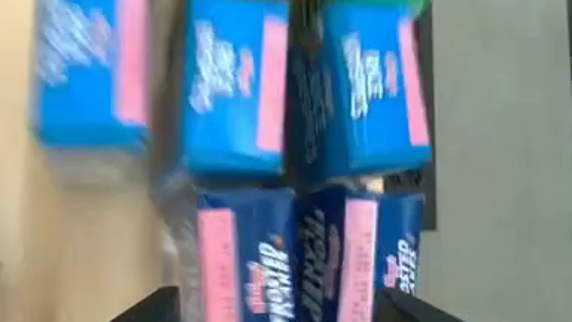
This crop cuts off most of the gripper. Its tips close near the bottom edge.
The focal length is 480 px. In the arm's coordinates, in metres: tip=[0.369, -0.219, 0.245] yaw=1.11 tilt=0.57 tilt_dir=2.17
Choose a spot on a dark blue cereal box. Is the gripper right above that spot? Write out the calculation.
Dark blue cereal box: pixel (231, 225)
Going straight down, the gripper lands at: (199, 299)
Gap right in the image ~ 0.013 m
Gap up in the image ~ 0.029 m
Image right, in the arm's axes = (cos(yaw), sin(yaw)) = (cos(1.11), sin(1.11)) = (0.445, 0.896)
Image up, in the arm's axes = (-sin(yaw), cos(yaw)) = (-0.896, 0.445)
Move = gap right * image right + gap up * image up = 0.013 * (0.445, 0.896) + 0.029 * (-0.896, 0.445) = (-0.020, 0.025) m
New position = tip + move = (0.369, -0.219) + (-0.020, 0.025) = (0.349, -0.194) m
Distance to move = sqrt((-0.020)**2 + 0.025**2) = 0.032 m
Lined up (within 0.02 m)? 0.032 >= 0.02, so no
